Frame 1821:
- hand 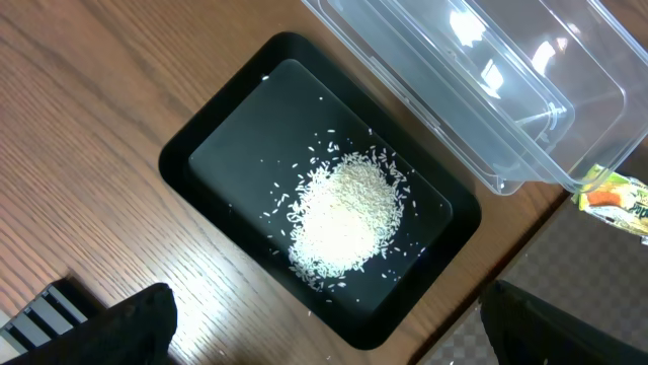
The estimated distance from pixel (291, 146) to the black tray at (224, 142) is 0.069 meters.
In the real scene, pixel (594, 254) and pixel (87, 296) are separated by 0.549 meters, point to point.
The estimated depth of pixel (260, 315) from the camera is 0.336 meters.
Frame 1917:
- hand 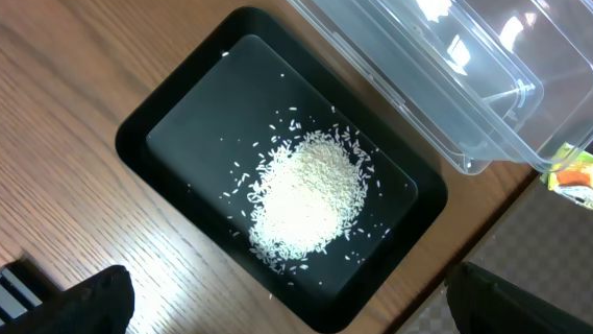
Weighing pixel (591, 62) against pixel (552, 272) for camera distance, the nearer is pixel (591, 62).
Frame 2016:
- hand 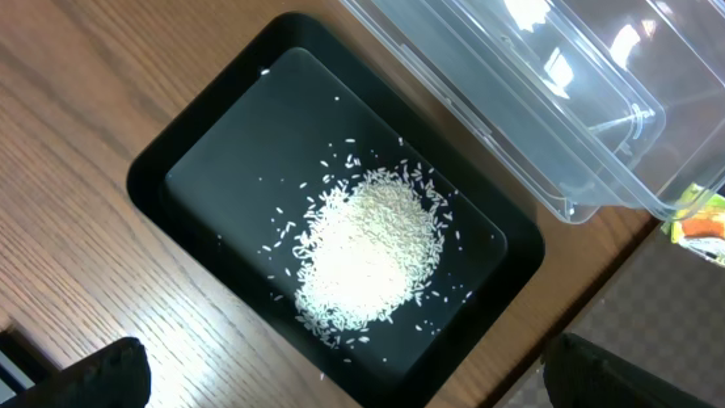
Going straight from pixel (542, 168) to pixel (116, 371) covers 0.348 meters.
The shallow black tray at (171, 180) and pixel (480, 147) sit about 0.256 meters from each other.
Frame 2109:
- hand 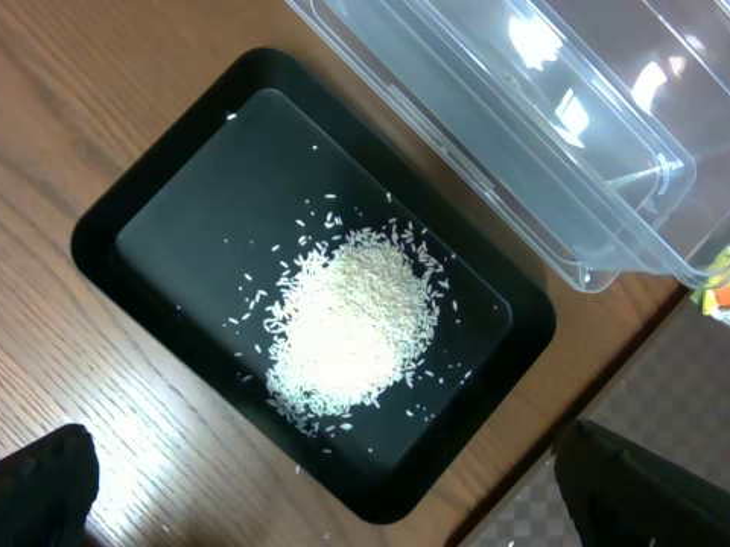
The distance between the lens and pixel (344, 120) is 0.350 meters.
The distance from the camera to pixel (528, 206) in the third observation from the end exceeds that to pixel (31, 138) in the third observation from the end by 0.062 meters.
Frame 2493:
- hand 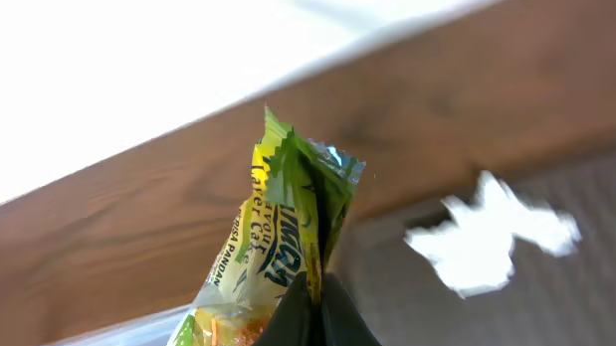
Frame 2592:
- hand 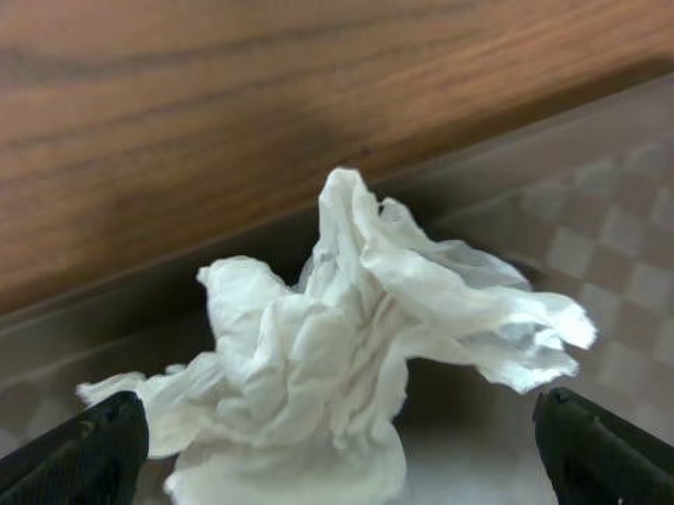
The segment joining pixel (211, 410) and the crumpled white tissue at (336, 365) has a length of 0.029 meters.
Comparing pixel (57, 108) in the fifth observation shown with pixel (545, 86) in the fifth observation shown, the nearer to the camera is pixel (545, 86) in the fifth observation shown.
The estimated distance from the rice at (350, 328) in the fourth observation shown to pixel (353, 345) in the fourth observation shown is 0.012 meters.
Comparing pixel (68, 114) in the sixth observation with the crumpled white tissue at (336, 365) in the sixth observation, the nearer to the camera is the crumpled white tissue at (336, 365) in the sixth observation.
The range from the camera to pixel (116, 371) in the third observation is 0.080 meters.
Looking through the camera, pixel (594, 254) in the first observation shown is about 0.376 meters away.
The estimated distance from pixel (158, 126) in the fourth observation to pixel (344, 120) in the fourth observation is 0.130 meters.
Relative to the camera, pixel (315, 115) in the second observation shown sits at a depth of 0.353 meters.
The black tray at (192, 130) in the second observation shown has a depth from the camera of 0.336 meters.
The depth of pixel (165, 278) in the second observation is 0.330 meters.
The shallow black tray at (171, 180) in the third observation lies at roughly 0.329 meters from the camera.
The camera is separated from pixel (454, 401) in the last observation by 0.131 meters.
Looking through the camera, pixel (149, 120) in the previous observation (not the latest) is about 0.407 meters away.
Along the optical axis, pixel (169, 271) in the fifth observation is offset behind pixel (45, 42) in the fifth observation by 0.091 meters.
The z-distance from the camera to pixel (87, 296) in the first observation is 0.320 meters.
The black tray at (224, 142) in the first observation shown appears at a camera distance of 0.339 meters.
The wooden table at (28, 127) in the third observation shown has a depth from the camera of 0.317 meters.
